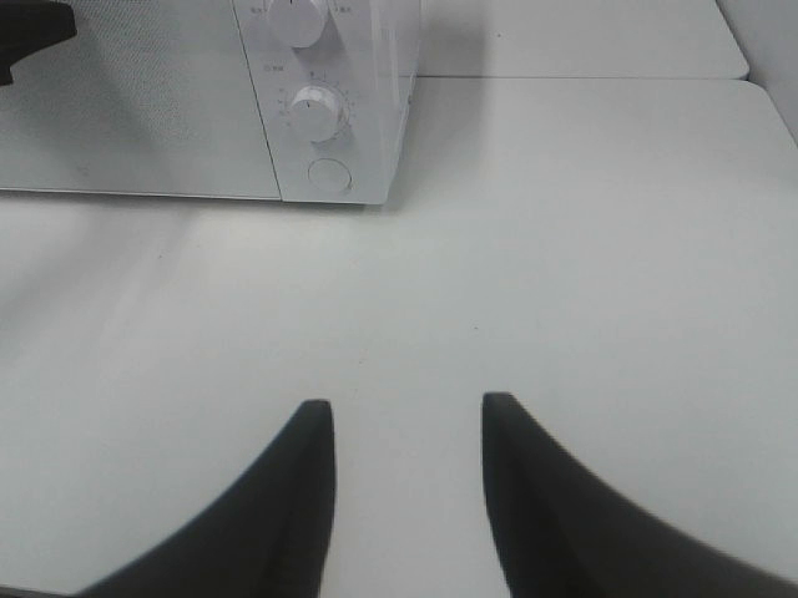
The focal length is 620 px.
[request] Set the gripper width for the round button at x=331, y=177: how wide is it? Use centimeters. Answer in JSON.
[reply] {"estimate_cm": 3.4}
